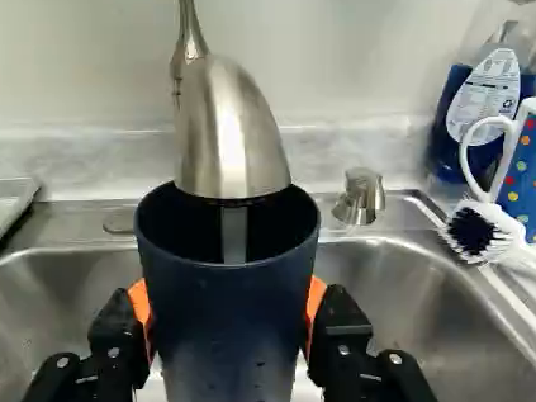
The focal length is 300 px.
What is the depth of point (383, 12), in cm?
35.8
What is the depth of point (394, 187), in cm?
44.9
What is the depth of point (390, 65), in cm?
39.3
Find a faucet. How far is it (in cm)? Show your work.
Pixel: (361, 199)
Opposite edges: (353, 225), (371, 171)
Span in the image = sqrt((371 - 353)^2 + (225 - 171)^2) = 57 px
True span ≈ 6.8 cm
Distance from the camera = focal length * true span / span in the image = 300 * 6.8 / 57 = 35.8 cm
